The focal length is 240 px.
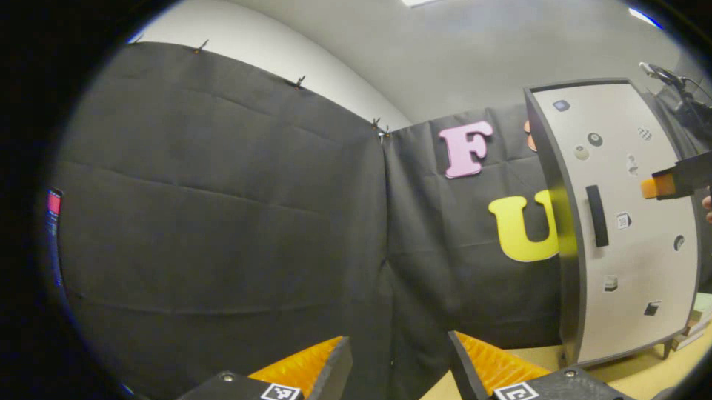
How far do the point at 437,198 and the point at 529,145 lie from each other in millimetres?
578

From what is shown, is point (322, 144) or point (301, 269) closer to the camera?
point (301, 269)

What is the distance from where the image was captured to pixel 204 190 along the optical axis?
0.59m

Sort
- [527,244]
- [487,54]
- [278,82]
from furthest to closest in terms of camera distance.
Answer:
[487,54]
[278,82]
[527,244]

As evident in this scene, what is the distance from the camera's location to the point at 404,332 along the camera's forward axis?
997 mm

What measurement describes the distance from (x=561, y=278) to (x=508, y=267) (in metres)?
0.29

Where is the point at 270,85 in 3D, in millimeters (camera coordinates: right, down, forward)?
(-401, -569, 872)

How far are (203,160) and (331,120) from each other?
711 mm

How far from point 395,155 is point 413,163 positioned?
14.4 cm

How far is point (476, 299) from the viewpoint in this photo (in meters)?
0.84

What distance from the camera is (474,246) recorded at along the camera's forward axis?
0.92 meters

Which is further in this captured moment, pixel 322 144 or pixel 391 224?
pixel 391 224

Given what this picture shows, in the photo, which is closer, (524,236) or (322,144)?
(524,236)

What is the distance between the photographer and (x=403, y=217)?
46.54 inches

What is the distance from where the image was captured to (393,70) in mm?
2099

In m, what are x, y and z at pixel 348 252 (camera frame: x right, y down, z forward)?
(-0.036, 0.252, 0.980)

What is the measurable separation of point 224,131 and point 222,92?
0.20 metres

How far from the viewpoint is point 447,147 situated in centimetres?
117.3

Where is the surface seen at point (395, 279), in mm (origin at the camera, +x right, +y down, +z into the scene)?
(187, 451, 1092)

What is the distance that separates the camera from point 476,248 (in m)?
0.91

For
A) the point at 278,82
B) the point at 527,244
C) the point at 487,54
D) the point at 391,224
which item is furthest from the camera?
the point at 487,54

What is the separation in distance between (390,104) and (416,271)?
7.618ft

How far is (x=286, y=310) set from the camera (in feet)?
2.21
